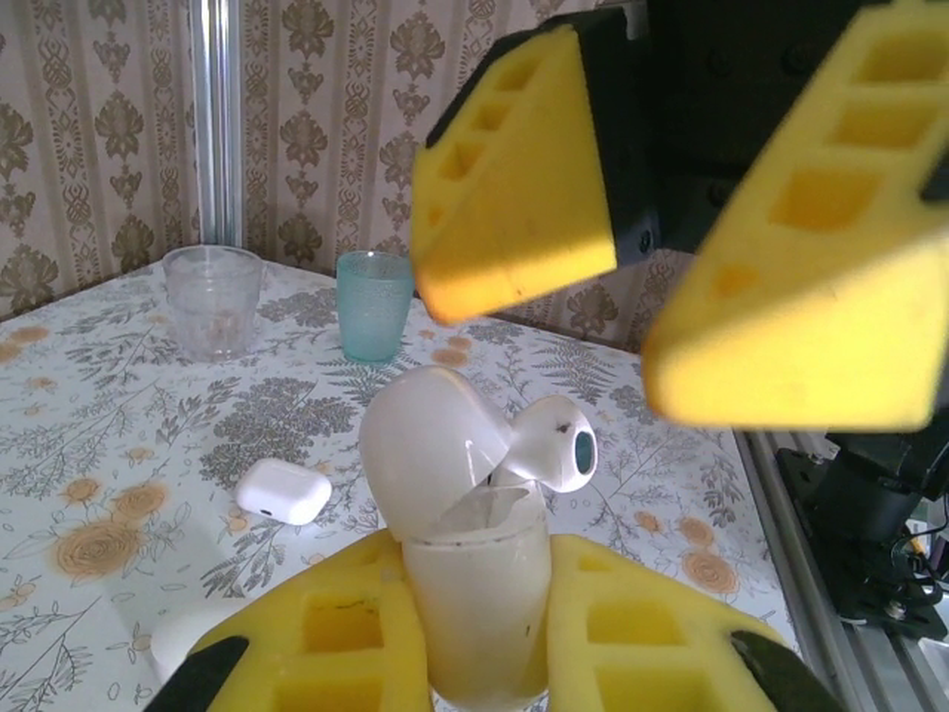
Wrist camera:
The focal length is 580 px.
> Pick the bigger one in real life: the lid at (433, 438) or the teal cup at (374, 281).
The teal cup
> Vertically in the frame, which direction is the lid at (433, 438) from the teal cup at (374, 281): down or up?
Down
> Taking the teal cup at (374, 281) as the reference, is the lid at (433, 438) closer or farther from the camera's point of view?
Closer
